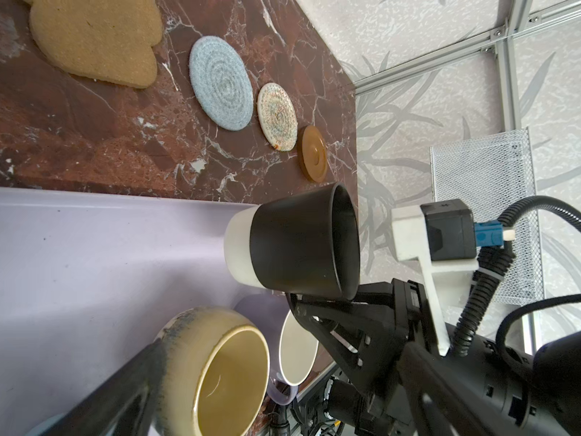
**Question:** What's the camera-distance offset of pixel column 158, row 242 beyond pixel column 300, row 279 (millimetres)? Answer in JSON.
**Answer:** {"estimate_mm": 54}

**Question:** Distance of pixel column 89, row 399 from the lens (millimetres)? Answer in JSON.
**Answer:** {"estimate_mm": 64}

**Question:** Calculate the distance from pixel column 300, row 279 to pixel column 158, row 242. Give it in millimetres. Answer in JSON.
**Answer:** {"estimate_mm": 150}

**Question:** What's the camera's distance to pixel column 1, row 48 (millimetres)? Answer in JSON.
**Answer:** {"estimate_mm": 159}

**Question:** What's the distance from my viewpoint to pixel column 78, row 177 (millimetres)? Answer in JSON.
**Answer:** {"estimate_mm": 191}

